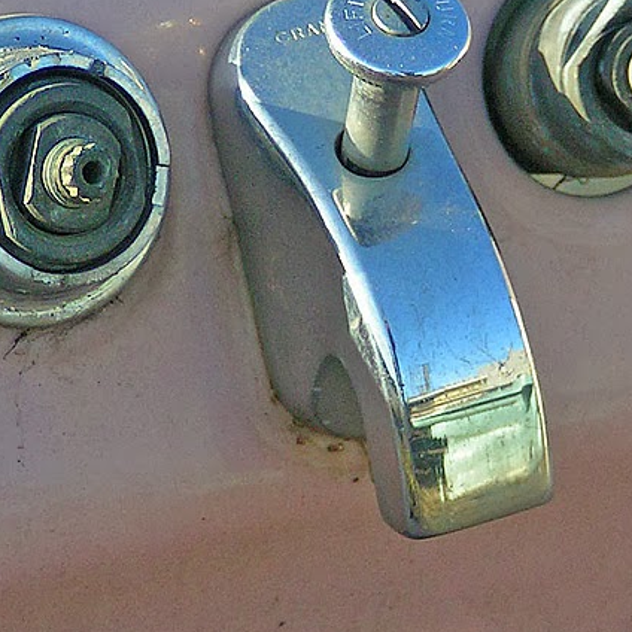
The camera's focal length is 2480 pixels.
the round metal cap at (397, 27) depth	411 millimetres
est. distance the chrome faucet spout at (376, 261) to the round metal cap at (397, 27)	40 millimetres
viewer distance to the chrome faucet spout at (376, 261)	423 millimetres
